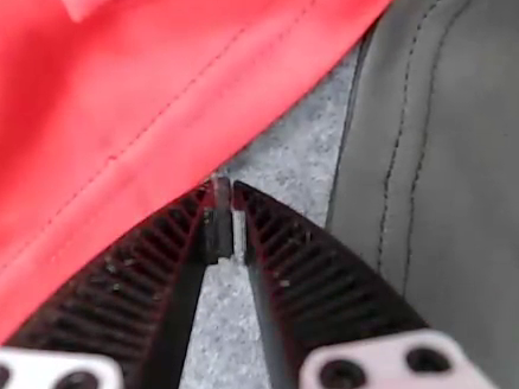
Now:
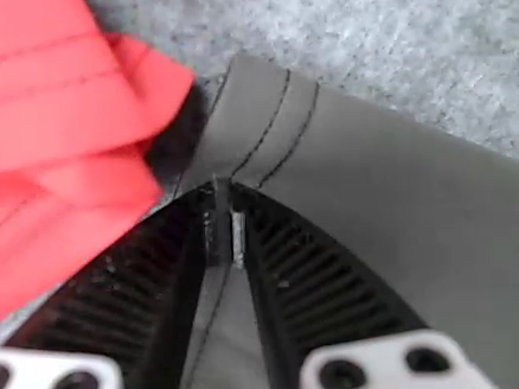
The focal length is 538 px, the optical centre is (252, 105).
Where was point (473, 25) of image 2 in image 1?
out of view
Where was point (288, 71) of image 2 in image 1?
out of view
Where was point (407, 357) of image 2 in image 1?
on the gripper
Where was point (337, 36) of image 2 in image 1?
out of view
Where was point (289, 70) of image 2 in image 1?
out of view
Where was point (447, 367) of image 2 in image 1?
on the gripper
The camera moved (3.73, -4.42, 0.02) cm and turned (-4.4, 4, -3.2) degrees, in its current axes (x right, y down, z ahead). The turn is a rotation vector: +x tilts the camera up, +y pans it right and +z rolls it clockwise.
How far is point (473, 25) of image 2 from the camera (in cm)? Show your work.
Match in image 1: out of view, so can't triangulate
Estimated depth ≈ 11.8 cm
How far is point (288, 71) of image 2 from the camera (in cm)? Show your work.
Match in image 1: out of view, so can't triangulate
Estimated depth ≈ 11.5 cm
